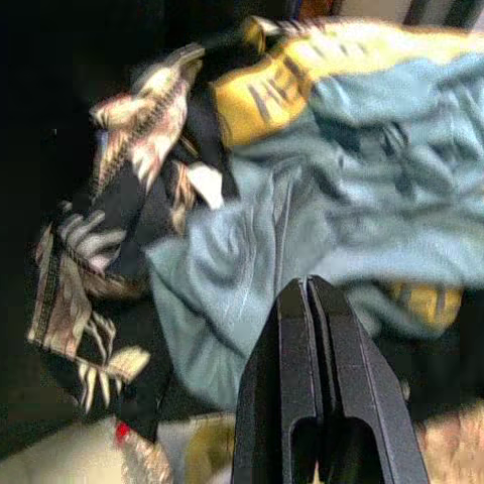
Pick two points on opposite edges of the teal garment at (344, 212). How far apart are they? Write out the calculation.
Real size ≈ 12.1 cm
Edge pixels: (307, 106), (383, 324)
Size in the image = √((383 − 307)² + (324 − 106)²) = 231 px
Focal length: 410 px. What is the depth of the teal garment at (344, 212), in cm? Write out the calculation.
Distance from the camera = focal length × real size ÷ size in the image = 410 × 12.1 ÷ 231 = 21.5 cm
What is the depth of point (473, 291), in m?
0.190
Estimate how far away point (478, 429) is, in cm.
17.0
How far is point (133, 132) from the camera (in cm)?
21.9
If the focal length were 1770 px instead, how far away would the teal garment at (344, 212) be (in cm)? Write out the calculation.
Distance from the camera = focal length × real size ÷ size in the image = 1770 × 12.1 ÷ 231 = 92.7 cm
